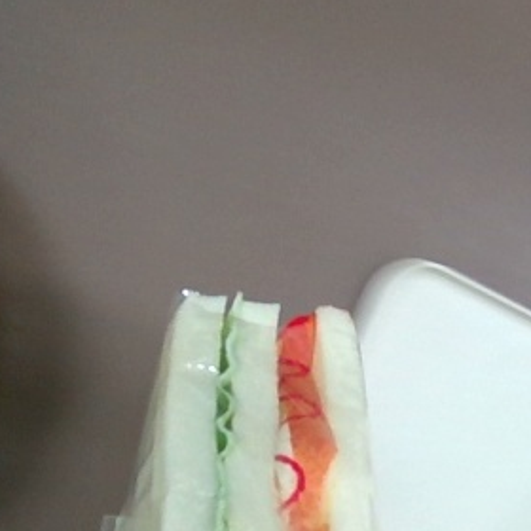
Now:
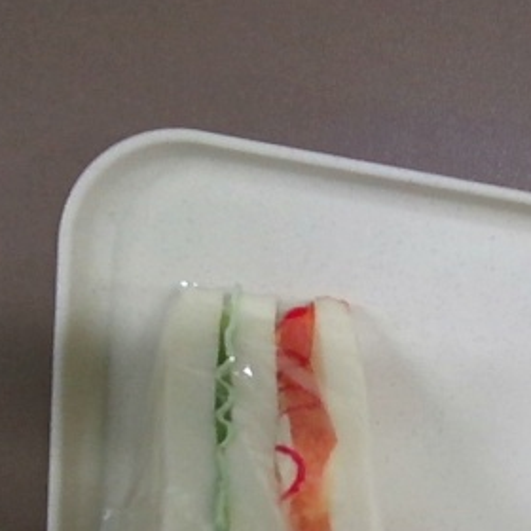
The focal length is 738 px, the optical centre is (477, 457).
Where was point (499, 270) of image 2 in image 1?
out of view
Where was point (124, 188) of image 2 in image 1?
[401, 275]
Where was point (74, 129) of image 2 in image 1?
[389, 245]
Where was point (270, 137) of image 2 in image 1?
[467, 272]
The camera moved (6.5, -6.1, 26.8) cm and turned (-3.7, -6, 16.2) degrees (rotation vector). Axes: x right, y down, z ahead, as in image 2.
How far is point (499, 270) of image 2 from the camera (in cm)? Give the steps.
Same point in image 1: out of view, so can't triangulate
Estimated depth ≈ 22.7 cm
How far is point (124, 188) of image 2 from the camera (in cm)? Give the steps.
Same point in image 1: (401, 275)
Lens distortion: small
Corrected for the turn = (401, 275) rotated by (3.7, 6, -16.2) degrees = (422, 244)
Parallax in x = 422 - 124 = 298 px
Pixels from centre = 422 - 477 = -55 px
Depth = (focal length · move right - pixels from centre · move ahead) / parallax = (738 · 6.5 - (-55) · 26.8) / 298 = (4797 - (-1474)) / 298 = 6271 / 298 = 21.0 cm
